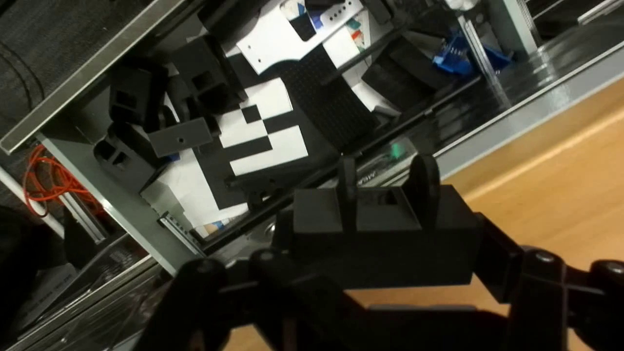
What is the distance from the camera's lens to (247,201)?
19.31 inches

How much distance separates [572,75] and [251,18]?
311 millimetres

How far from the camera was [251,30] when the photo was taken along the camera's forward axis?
0.409 m

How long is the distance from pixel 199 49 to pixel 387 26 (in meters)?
0.206

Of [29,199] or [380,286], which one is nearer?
[380,286]

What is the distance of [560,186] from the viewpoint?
0.231m

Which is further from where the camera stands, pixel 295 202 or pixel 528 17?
pixel 528 17

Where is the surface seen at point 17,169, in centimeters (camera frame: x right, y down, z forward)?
(-104.8, -2.7, 127.1)

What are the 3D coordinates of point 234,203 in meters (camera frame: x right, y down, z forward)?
(-0.109, 0.036, 0.493)

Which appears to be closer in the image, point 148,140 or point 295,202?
point 295,202

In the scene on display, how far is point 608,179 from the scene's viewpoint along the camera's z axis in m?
0.228

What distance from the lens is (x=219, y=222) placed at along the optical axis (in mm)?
504

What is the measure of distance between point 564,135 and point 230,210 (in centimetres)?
39.1

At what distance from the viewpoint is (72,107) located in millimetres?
459

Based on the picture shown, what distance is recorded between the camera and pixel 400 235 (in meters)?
0.141

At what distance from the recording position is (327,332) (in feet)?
0.263

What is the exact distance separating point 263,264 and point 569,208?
0.220 metres

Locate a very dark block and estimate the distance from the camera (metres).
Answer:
[385,258], 0.145 metres
